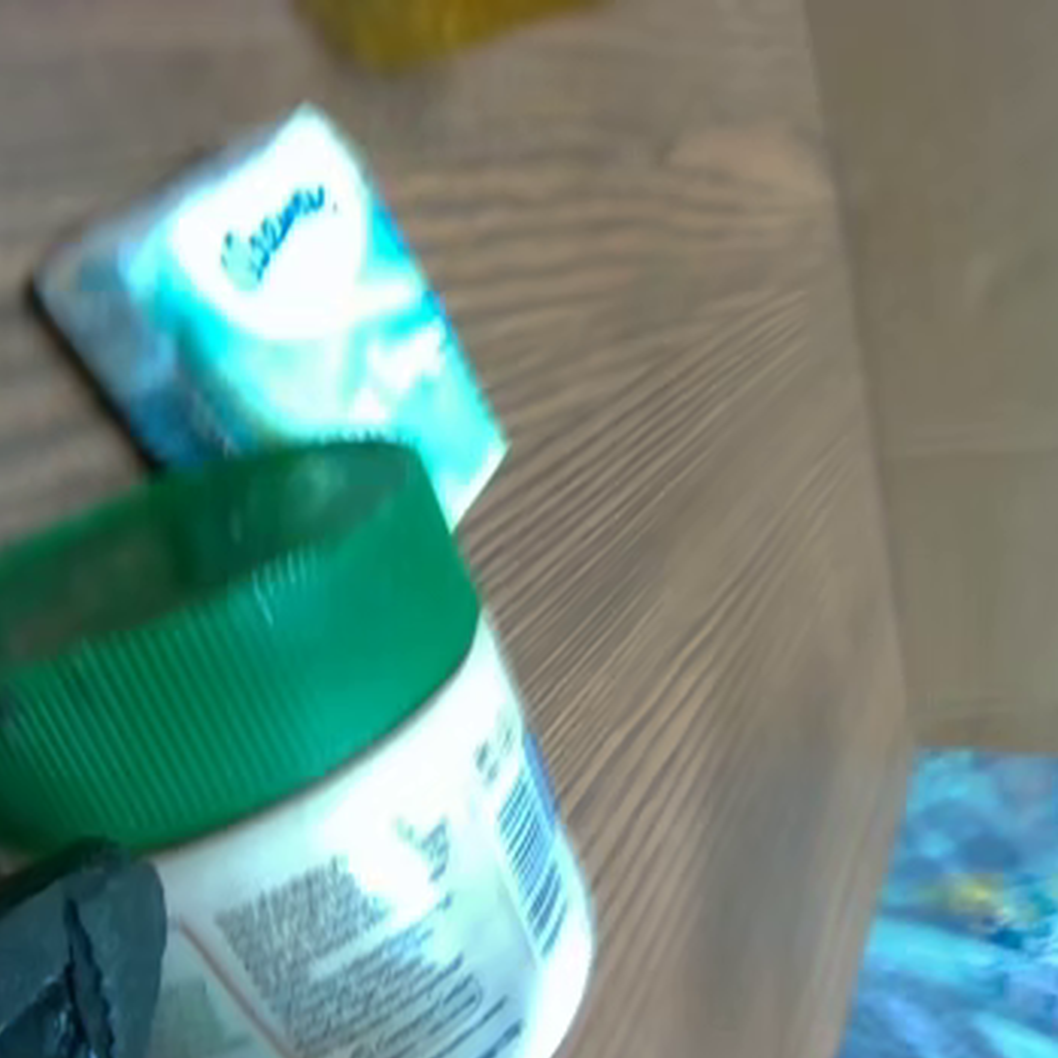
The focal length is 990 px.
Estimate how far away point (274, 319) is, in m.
0.147
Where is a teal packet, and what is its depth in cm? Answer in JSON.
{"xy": [241, 304], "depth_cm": 14.3}
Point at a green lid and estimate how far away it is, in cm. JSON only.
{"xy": [162, 665], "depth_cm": 9.9}
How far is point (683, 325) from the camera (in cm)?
36.4
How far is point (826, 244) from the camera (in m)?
0.556
